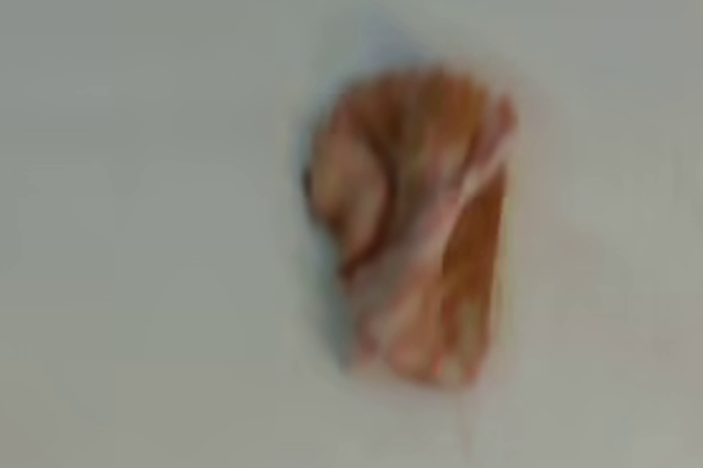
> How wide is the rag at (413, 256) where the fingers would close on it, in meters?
About 0.063 m
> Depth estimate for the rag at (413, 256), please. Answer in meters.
About 0.475 m
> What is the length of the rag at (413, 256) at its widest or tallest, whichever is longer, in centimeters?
About 10.2 cm
